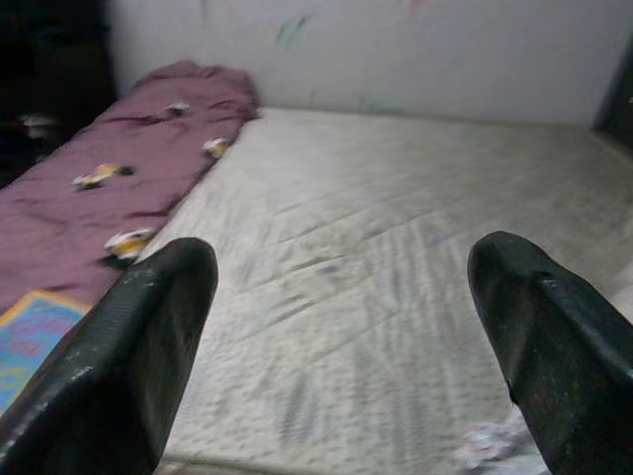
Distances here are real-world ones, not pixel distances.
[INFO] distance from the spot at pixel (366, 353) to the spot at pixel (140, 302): 55.8 cm.
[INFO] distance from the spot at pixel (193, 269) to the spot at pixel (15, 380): 58.8 cm.
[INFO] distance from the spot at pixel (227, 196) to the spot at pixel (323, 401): 57.4 cm.
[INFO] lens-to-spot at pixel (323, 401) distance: 53.0 cm.
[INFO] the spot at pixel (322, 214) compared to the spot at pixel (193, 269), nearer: The spot at pixel (193, 269).
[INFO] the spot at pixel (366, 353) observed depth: 59.4 cm.
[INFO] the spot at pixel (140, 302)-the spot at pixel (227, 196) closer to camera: The spot at pixel (140, 302).
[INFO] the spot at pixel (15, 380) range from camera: 51.6 cm.
